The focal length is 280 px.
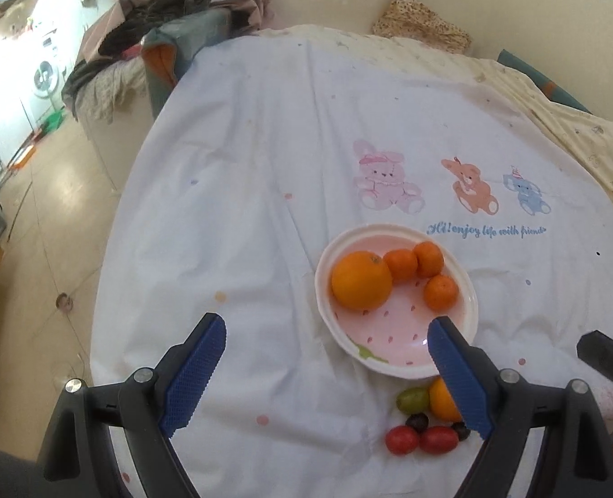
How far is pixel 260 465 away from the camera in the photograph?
0.591ft

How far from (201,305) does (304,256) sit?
0.422 ft

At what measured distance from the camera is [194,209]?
32.5 cm

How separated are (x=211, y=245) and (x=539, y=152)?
2.816 feet

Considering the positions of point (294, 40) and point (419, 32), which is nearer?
point (294, 40)

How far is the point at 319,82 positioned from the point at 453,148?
32.7cm

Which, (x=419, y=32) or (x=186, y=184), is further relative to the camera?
(x=419, y=32)

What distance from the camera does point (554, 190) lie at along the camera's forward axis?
18.15 inches

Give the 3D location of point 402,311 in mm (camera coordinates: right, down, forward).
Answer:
(110, 73, 305)

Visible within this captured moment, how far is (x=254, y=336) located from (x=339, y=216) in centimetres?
19.5

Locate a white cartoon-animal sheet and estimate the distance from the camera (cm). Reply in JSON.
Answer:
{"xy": [278, 156], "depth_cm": 40.8}

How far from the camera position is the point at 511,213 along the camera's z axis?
1.323 ft

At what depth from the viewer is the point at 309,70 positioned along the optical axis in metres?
0.560

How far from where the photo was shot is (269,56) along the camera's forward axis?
571 mm

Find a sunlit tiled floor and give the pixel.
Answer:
[53, 233]

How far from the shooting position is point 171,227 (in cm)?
30.5

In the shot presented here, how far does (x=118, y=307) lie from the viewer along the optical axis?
25.5cm

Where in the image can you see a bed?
[596,143]

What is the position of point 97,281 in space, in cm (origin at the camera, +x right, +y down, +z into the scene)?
(-75.6, 12.0, 79.1)

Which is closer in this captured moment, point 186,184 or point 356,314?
point 356,314
